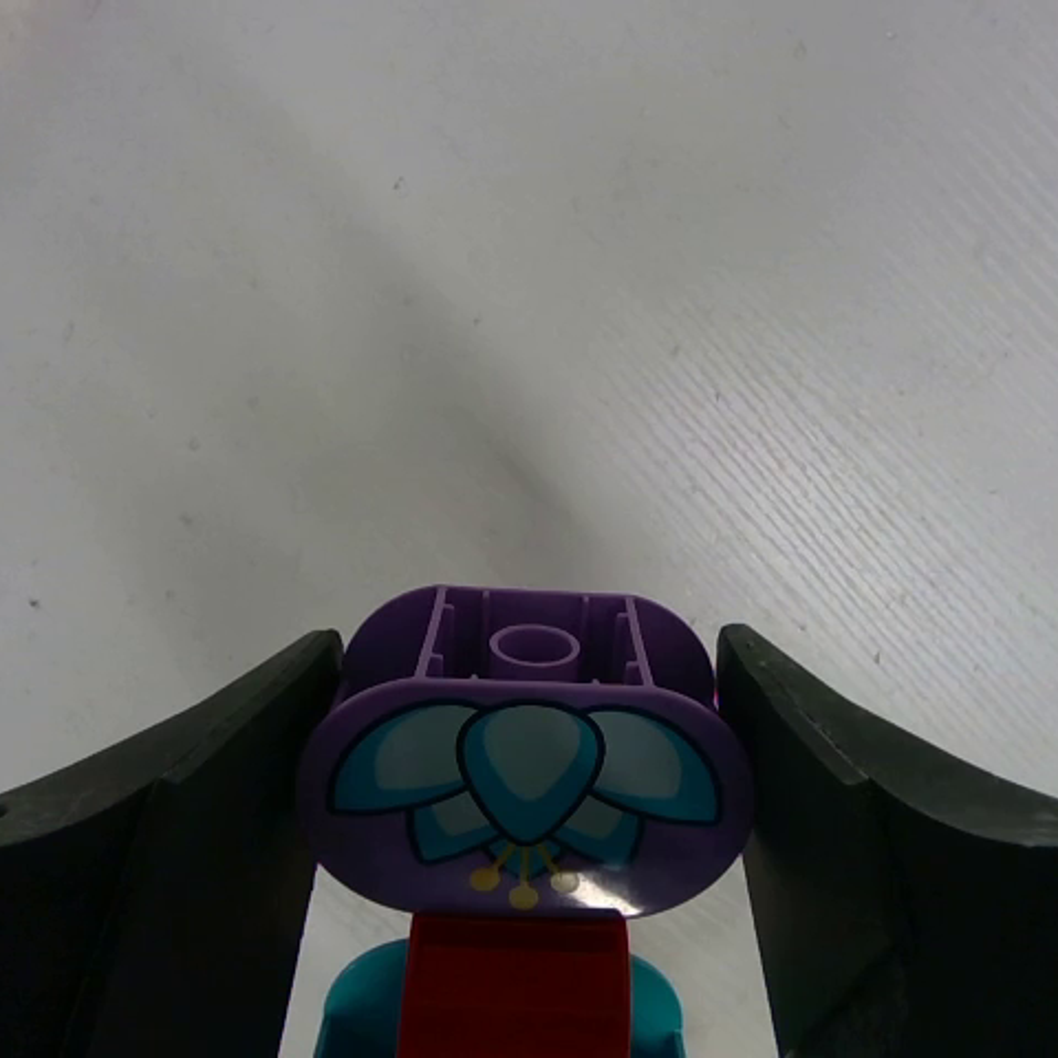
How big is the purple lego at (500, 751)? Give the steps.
Physical size ≈ 5.8 cm
Endpoints: (308, 744), (745, 761)
Apparent size = √((745 − 308)² + (761 − 744)²) = 437 px
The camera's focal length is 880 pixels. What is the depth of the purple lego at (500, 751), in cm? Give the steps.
Distance = focal length × physical size ÷ apparent size = 880 × 5.8 ÷ 437 = 11.7 cm
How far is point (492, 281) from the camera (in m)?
0.22
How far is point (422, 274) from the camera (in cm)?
22.0
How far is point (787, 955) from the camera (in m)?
0.10
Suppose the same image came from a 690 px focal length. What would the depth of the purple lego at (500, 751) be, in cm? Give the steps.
Distance = focal length × physical size ÷ apparent size = 690 × 5.8 ÷ 437 = 9.2 cm
